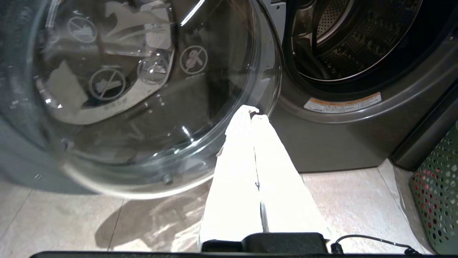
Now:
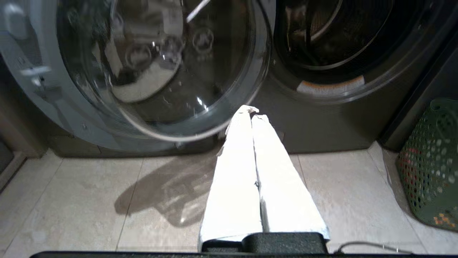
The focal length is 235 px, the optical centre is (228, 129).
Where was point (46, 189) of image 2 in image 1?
[17, 217]
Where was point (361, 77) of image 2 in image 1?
[378, 94]
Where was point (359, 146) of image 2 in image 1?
[370, 165]
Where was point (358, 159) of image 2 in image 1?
[368, 179]
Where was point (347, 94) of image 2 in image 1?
[361, 111]
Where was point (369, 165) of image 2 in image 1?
[380, 186]
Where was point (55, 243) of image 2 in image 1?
out of view
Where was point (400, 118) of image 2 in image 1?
[417, 136]
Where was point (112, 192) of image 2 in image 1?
[93, 220]
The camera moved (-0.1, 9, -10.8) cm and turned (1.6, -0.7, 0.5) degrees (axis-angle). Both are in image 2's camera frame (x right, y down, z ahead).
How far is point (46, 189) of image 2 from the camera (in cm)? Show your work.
Same point in image 1: (17, 217)
Lens distortion: small
Without the rotation = (17, 217) rotated by (-1.6, 0.7, -0.5) degrees = (21, 225)
Parallax in y = 225 - 189 = 36 px
Pixels from centre = 225 - 129 = 96 px
Depth = (focal length * move down - pixels from centre * move ahead) / parallax = (235 * 9 - 96 * (-10.8)) / 36 = (2115 - (-1036.8)) / 36 = 3151.8 / 36 = 87.6 cm
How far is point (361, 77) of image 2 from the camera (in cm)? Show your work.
Same point in image 1: (378, 94)
Lens distortion: small
Without the rotation = (378, 94) rotated by (-1.6, 0.7, -0.5) degrees = (381, 99)
Parallax in y = 99 - 77 = 22 px
Pixels from centre = 99 - 129 = -30 px
Depth = (focal length * move down - pixels from centre * move ahead) / parallax = (235 * 9 - (-30) * (-10.8)) / 22 = (2115 - 324) / 22 = 1791 / 22 = 81.4 cm
